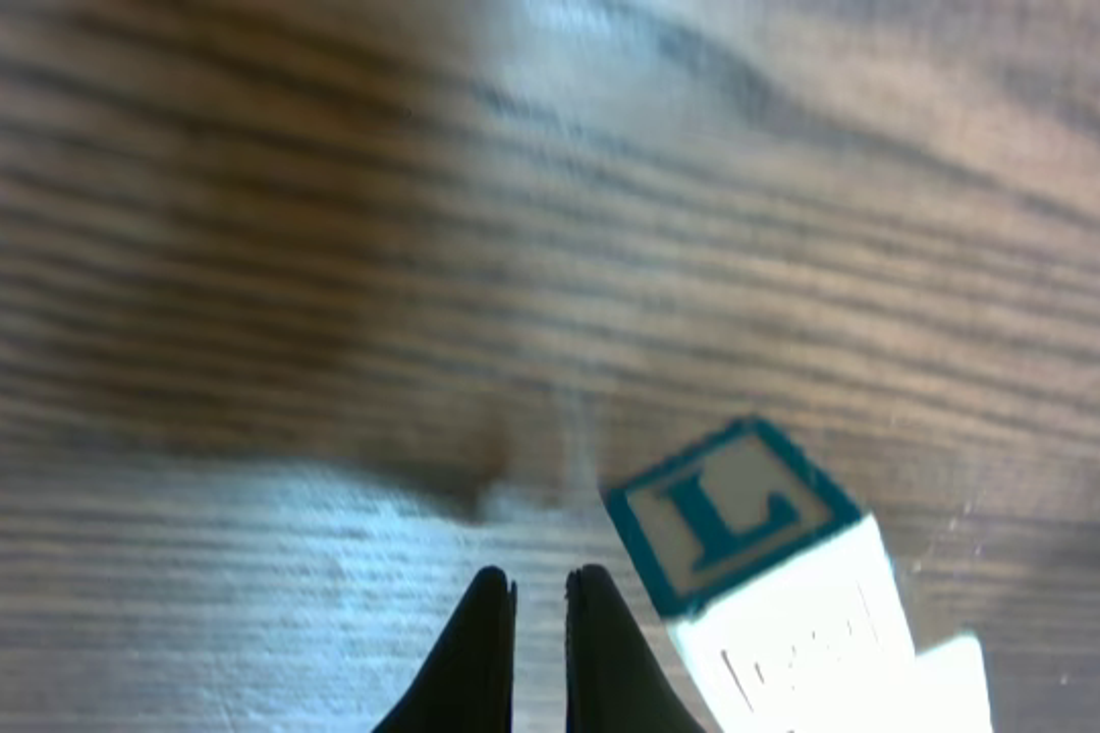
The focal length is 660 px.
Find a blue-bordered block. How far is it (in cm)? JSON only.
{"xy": [736, 501], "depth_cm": 9.5}
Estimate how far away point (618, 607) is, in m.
0.080
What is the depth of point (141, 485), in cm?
9.3
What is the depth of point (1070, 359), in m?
0.117
